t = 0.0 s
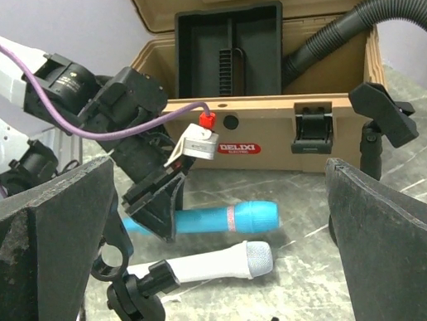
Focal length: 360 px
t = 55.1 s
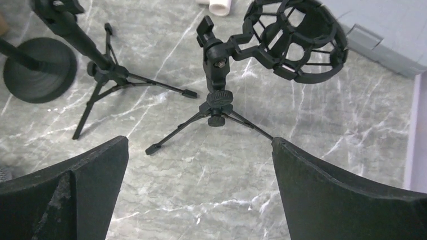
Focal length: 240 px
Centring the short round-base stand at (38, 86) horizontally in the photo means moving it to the right.
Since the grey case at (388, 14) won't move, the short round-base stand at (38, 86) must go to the right in the image to meet it.
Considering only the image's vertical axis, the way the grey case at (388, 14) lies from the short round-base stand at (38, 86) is up.
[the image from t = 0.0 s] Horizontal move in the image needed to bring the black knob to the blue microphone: right.
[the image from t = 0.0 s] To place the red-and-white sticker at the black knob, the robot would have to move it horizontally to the left in the image.
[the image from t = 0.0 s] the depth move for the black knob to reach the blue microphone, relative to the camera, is farther
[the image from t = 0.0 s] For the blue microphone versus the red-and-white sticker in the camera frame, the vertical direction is down.
